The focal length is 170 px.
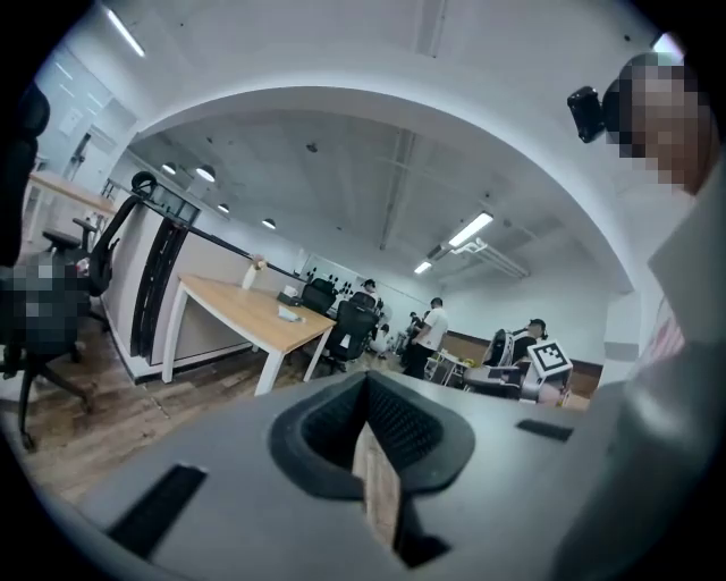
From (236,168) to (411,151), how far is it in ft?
18.262

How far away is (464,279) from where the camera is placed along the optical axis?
485.1 cm

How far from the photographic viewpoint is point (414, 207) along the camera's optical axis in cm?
354.8

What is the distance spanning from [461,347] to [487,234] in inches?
109.93

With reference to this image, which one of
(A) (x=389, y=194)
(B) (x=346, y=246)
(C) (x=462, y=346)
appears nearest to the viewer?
(A) (x=389, y=194)

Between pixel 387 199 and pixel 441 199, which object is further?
pixel 387 199

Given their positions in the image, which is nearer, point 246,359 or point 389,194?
point 246,359

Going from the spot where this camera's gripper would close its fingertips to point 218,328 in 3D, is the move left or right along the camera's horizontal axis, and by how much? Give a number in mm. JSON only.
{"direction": "left", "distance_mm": 1242}

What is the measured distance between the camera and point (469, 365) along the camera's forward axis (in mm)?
3172

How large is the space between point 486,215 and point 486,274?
2.505m

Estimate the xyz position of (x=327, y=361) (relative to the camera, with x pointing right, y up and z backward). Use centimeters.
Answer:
(-51.4, -106.4, -230.4)

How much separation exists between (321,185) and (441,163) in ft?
10.747

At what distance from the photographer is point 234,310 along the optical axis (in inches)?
27.58

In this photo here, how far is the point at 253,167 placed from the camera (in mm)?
4009

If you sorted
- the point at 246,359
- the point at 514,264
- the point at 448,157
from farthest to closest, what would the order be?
the point at 514,264 → the point at 448,157 → the point at 246,359

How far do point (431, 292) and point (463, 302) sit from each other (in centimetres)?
133.1

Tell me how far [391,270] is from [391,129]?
13.978ft

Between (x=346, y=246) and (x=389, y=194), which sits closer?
(x=389, y=194)

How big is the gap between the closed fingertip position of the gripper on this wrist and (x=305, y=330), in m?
0.971

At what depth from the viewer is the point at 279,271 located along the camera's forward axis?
1759 millimetres

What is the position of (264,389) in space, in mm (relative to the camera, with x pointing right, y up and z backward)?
(-435, -455, -629)

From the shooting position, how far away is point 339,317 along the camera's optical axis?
2040 mm

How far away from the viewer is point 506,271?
8.801 feet

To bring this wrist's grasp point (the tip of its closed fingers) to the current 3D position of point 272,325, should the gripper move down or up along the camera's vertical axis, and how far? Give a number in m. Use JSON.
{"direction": "down", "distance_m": 0.139}

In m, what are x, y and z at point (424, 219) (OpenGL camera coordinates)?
(1.466, 1.616, -3.777)

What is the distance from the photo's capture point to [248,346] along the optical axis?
5.377ft

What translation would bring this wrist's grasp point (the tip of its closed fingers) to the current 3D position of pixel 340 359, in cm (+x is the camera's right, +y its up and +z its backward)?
(-28.3, -83.6, -189.6)
